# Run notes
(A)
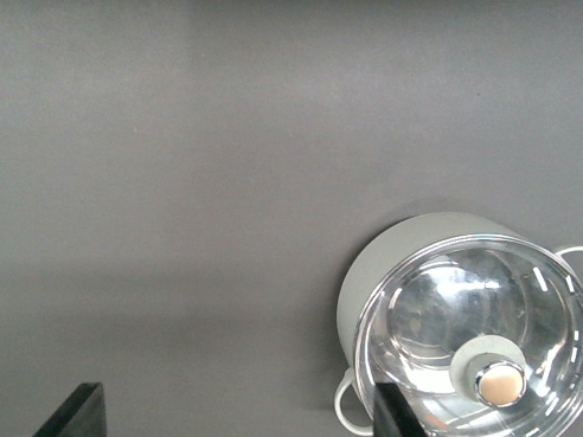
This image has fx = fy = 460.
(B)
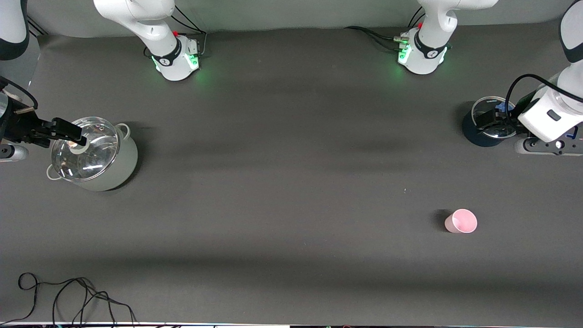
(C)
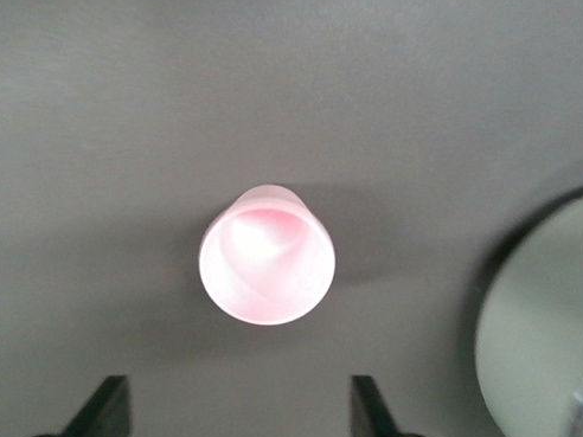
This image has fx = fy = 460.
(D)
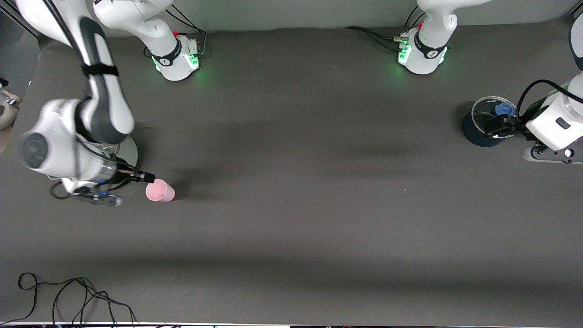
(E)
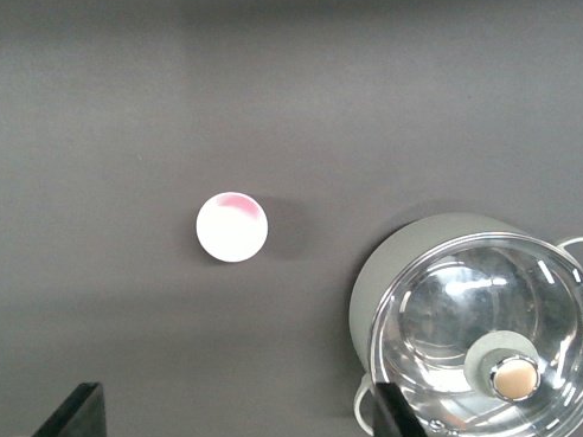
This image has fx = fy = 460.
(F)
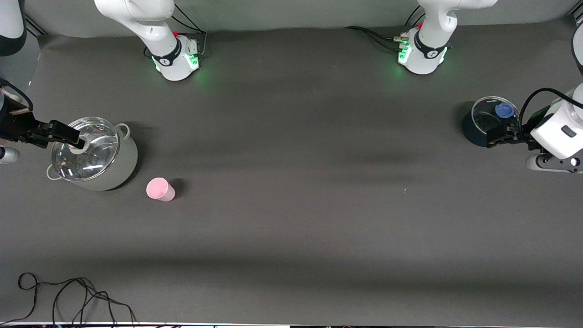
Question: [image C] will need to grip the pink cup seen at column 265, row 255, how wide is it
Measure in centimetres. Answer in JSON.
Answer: {"result_cm": 7.2}

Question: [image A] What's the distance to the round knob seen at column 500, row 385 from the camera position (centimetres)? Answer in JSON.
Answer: {"result_cm": 39.2}

